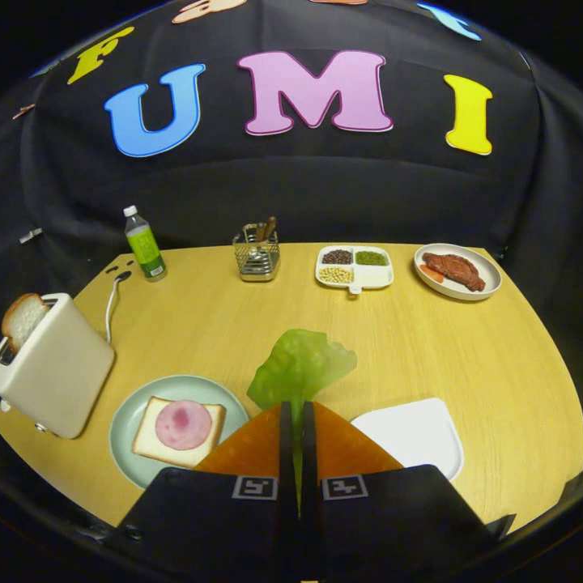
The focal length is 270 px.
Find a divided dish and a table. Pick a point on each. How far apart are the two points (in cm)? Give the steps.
Divided dish: at (355, 269), depth ≈ 53.5 cm
Table: at (423, 348), depth ≈ 37.2 cm
Difference in the image plane ≈ 17.7 cm
Depth difference = 53.5 - 37.2 = 16.3 cm
Distance = sqrt(difference in the image plane^2 + depth difference^2) = sqrt(17.7^2 + 16.3^2) = 24.1 cm
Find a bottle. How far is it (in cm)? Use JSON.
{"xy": [145, 245], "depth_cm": 55.0}
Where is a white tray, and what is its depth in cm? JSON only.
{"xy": [415, 433], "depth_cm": 25.4}
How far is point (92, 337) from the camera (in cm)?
32.9
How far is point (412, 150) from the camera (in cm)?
54.4
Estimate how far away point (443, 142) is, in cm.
51.2
